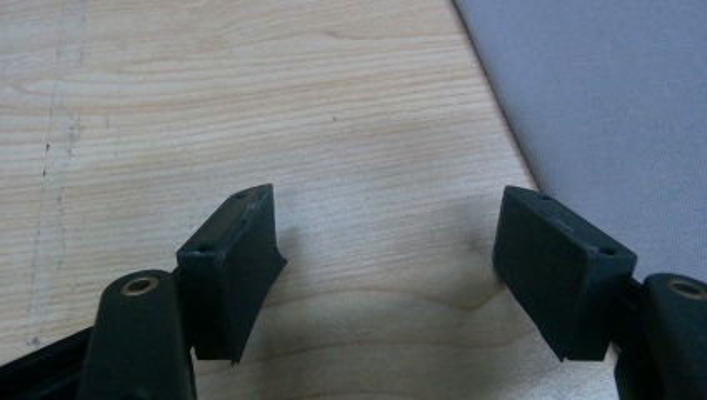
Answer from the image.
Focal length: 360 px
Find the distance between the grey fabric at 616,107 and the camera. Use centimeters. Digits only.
12.6
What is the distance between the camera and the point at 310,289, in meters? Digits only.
0.105
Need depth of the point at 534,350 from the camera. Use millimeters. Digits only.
97
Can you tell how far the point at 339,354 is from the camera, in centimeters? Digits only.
9.7
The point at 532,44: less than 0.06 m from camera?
nope
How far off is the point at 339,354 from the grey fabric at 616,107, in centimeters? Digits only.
12.5
